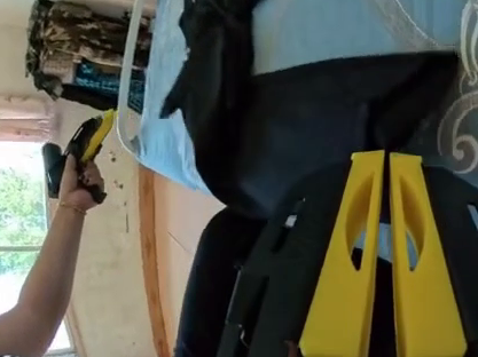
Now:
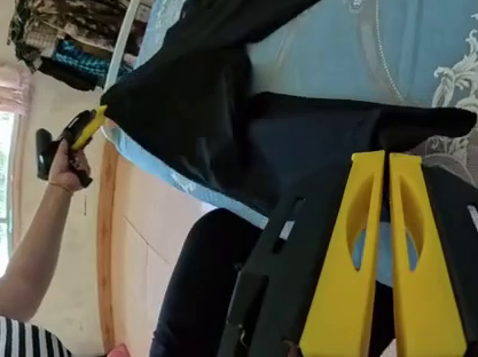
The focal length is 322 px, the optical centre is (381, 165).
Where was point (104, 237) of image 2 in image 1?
[149, 251]
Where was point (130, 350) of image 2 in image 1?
out of view
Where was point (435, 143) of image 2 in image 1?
[472, 79]
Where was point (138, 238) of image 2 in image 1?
[181, 248]
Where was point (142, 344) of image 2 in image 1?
hidden
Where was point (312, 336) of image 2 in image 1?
on the gripper
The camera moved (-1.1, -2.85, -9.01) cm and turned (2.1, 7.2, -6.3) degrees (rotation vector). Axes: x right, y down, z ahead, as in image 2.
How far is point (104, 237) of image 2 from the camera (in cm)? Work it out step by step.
In image 1: (149, 251)
Lens distortion: too large to triangulate
Depth ≈ 239.1 cm
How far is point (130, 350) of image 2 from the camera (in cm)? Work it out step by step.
In image 1: out of view, so can't triangulate
Depth ≈ 214.9 cm
